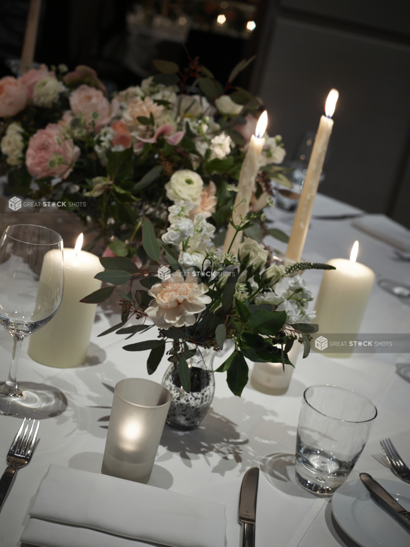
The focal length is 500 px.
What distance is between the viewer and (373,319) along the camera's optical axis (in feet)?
4.05

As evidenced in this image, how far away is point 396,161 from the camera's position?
363 cm

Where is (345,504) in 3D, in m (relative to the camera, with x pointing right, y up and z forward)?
(0.17, -0.28, 0.61)

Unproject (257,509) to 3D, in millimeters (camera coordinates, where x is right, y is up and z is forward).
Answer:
(64, -287, 606)

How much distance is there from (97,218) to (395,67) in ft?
10.2

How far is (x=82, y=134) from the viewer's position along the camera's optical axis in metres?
0.99

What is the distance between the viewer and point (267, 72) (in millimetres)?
3424

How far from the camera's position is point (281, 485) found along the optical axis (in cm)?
65

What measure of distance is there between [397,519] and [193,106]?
2.75ft

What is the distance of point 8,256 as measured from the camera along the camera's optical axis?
59 cm

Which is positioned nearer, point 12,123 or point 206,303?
point 206,303

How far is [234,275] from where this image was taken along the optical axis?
23.3 inches

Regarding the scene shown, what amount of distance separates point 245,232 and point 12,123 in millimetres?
553

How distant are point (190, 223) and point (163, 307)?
0.35 feet

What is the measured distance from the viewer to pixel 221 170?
1003mm

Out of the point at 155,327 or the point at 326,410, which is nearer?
the point at 326,410

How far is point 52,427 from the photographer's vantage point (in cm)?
65

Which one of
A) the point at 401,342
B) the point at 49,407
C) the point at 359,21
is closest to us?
the point at 49,407

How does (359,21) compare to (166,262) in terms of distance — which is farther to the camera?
(359,21)

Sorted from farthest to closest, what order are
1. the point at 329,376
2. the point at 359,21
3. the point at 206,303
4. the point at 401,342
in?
the point at 359,21 → the point at 401,342 → the point at 329,376 → the point at 206,303

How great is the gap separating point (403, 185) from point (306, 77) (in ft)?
3.47

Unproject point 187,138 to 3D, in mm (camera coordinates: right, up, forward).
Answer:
(-35, 269, 993)

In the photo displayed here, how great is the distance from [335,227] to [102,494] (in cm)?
150
